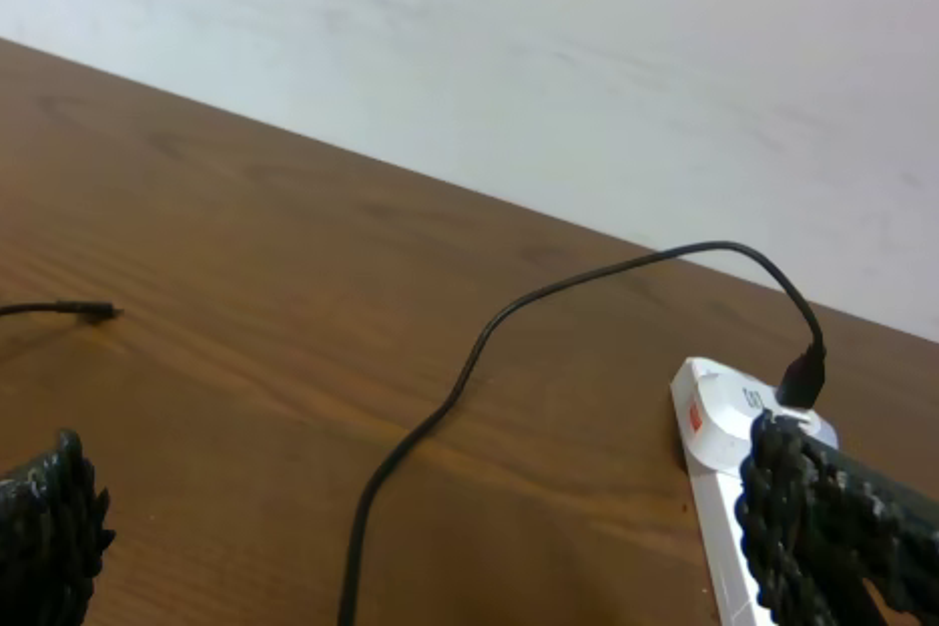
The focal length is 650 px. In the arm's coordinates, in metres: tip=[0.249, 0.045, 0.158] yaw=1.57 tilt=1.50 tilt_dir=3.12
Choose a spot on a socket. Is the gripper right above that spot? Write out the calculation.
Socket: at (729, 444)
Spot straight below the gripper: below the picture
Offset right in the picture ≈ 0.192 m
Offset up in the picture ≈ 0.175 m
Picture right, in the arm's axes = (cos(yaw), sin(yaw)) = (cos(1.57), sin(1.57)) = (0.001, 1.000)
Picture up, in the arm's axes = (-sin(yaw), cos(yaw)) = (-1.000, 0.001)
Move = offset right * picture right + offset up * picture up = 0.192 * (0.001, 1.000) + 0.175 * (-1.000, 0.001) = (-0.175, 0.192) m
Goal = tip + move = (0.249, 0.045) + (-0.175, 0.192) = (0.074, 0.237) m
Length of the move = sqrt((-0.175)^2 + 0.192^2) = 0.260 m
Lined up (within 0.02 m)? 0.260 >= 0.02, so no
